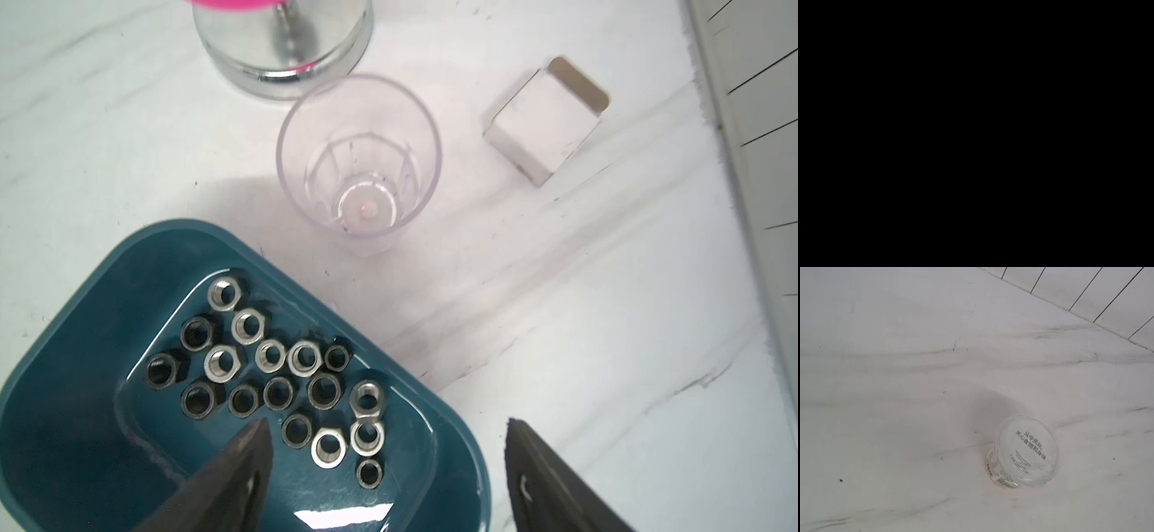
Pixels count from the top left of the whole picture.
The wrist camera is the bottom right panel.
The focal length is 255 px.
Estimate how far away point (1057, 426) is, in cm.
34.1
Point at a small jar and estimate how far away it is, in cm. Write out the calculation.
Position in the image: (1024, 452)
Edge pixels: (1022, 416), (1022, 487)
Size in pixels = 487 - 416 = 71 px
Physical size ≈ 6.6 cm
Distance from the camera = focal length × physical size / size in pixels = 255 × 6.6 / 71 = 23.7 cm
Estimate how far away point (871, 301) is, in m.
0.33
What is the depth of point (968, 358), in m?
0.34
